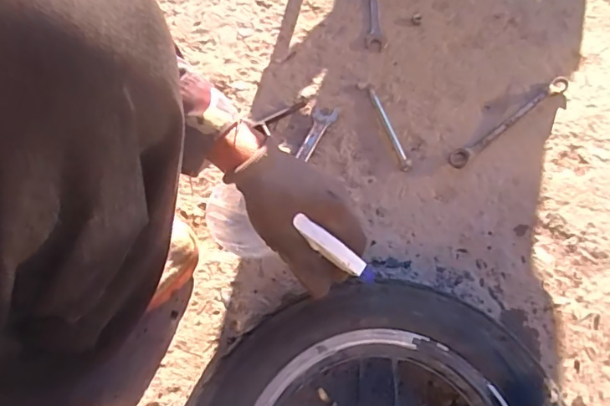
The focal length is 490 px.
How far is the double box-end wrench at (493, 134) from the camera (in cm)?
67.8
